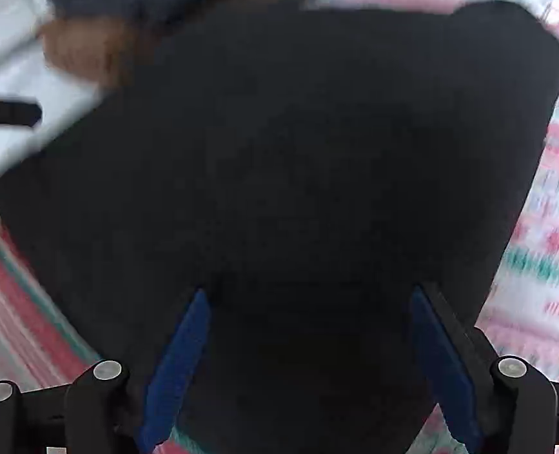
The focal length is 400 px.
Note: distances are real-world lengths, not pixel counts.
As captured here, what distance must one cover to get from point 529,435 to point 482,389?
0.65 inches

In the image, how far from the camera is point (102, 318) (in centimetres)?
15.4

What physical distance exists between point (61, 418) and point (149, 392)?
21 mm

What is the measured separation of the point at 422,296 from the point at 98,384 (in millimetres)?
83

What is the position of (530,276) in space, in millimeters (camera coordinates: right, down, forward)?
(160, 37, 220)

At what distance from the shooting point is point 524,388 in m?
0.065

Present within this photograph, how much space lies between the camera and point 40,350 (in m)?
0.270

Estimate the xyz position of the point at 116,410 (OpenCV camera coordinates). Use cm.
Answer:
(-3.3, 3.7, 7.0)

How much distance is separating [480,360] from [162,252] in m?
0.121

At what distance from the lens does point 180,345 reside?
0.095m

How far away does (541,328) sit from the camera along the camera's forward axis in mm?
200

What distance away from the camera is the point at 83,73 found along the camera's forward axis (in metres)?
0.456

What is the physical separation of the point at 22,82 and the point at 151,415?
26.06 inches

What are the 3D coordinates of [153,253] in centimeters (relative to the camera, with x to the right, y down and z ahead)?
(-5.1, 1.1, 15.7)

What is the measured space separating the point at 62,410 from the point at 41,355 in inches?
10.00

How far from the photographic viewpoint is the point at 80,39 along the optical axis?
0.431 metres

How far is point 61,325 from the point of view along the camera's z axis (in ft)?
0.917

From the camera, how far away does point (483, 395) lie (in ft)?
0.224
